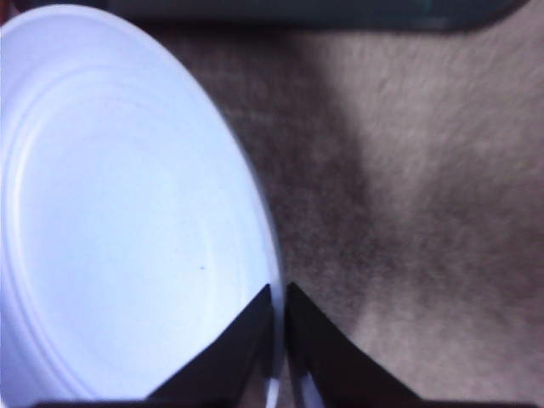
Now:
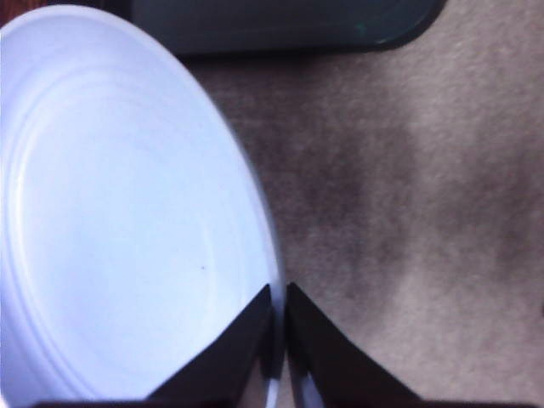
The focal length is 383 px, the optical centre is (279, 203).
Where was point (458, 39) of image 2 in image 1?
out of view
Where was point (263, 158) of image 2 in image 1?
[273, 165]
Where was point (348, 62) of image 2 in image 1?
[398, 47]
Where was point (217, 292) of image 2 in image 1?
moved
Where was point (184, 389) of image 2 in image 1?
on the gripper
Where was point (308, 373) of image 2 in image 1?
on the gripper
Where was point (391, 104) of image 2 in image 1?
[456, 112]
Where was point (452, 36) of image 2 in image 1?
out of view
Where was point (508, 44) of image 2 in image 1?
out of view
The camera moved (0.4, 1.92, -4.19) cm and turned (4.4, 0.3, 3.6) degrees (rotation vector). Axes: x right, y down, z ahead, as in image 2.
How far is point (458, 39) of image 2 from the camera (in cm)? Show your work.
Same point in image 1: out of view, so can't triangulate
Depth by eye ≈ 14.5 cm
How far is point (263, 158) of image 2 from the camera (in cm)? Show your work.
Same point in image 1: (273, 165)
Lens distortion: small
Without the rotation = (273, 165) rotated by (-4.4, -0.3, -3.6) degrees = (270, 195)
Parallax in y = 195 − 158 = 37 px
Pixels from centre = 195 − 203 = -8 px
Depth = (focal length × move down − pixels from centre × move ahead) / parallax = (383 × 1.92 − (-8) × (-4.19)) / 37 = (735.36 − 33.52) / 37 = 701.84 / 37 = 19.0 cm
